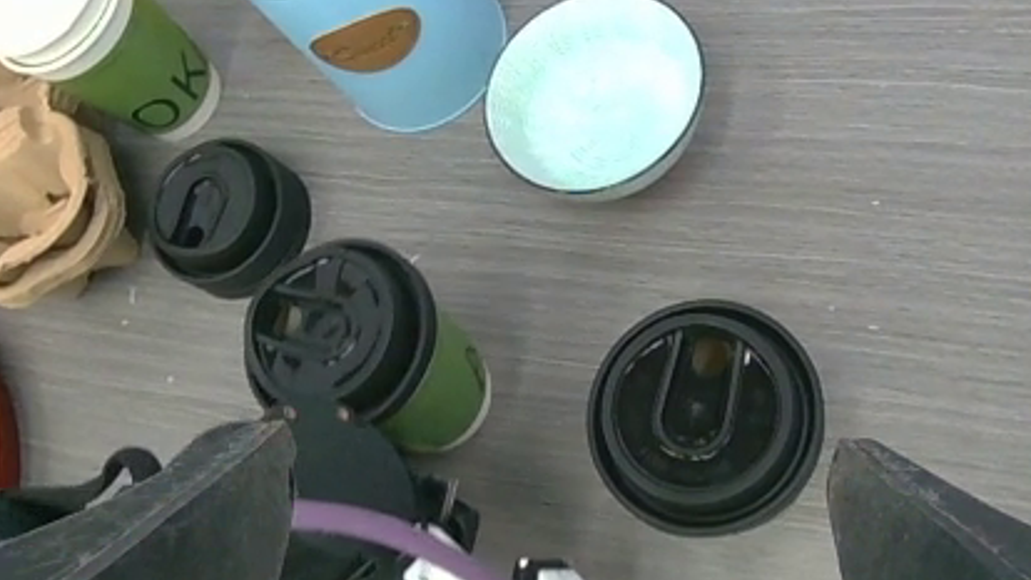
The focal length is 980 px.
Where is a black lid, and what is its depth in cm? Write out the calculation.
Pixel: (706, 411)
Edge pixels: (588, 418), (823, 418)
Apparent span = 823 - 588 = 235 px
Physical span ≈ 8.7 cm
Distance = focal length · physical span / apparent span = 980 · 8.7 / 235 = 36.3 cm
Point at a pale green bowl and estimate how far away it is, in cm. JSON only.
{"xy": [596, 93], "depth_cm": 51.3}
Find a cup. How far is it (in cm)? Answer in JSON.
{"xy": [58, 11], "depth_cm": 51.2}
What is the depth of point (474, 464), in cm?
50.3
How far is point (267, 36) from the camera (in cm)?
63.1
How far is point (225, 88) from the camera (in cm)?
62.9
